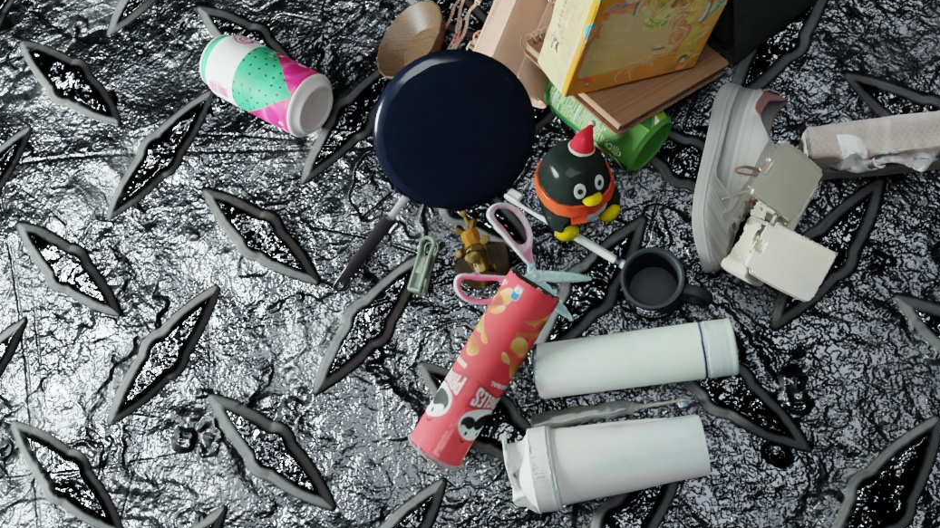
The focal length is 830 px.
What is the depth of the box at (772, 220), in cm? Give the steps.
Endpoints: (802, 152), (751, 285)
Real span ≈ 15.0 cm
Span in pixels = √((802 - 751)² + (285 - 152)²) = 142 px
Distance from the camera = focal length · real span / span in pixels = 830 · 15.0 / 142 = 87.7 cm
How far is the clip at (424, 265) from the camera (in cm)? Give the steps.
Endpoints: (430, 235), (415, 295)
Real span ≈ 7.8 cm
Span in pixels = √((430 - 415)² + (295 - 235)²) = 62 px
Distance from the camera = focal length · real span / span in pixels = 830 · 7.8 / 62 = 104.4 cm
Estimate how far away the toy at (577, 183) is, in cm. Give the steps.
Endpoints: (576, 133), (613, 220)
Real span ≈ 11.3 cm
Span in pixels = √((613 - 576)² + (220 - 133)²) = 95 px
Distance from the camera = focal length · real span / span in pixels = 830 · 11.3 / 95 = 98.7 cm
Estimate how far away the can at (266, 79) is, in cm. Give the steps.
Endpoints: (203, 51), (329, 115)
Real span ≈ 18.7 cm
Span in pixels = √((329 - 203)² + (115 - 51)²) = 141 px
Distance from the camera = focal length · real span / span in pixels = 830 · 18.7 / 141 = 110.1 cm
